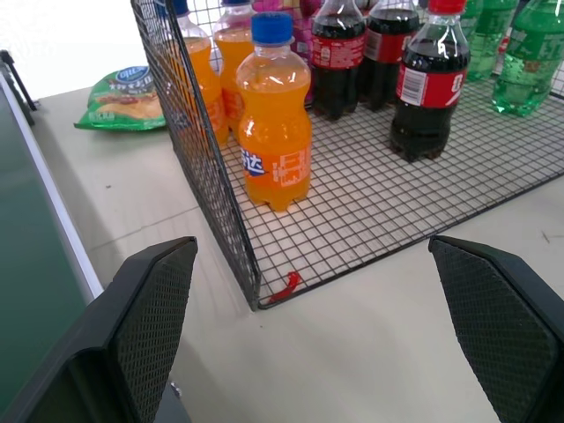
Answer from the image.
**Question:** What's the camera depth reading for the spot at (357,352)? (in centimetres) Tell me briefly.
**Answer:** The depth at the spot at (357,352) is 21.5 cm.

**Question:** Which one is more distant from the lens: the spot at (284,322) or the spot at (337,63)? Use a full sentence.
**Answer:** Depth comparison of the spot at (284,322) and the spot at (337,63): the farther is the spot at (337,63).

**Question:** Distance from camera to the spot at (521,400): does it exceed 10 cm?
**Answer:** no

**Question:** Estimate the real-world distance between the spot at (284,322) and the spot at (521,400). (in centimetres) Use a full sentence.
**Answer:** The spot at (284,322) and the spot at (521,400) are 17.8 cm apart.

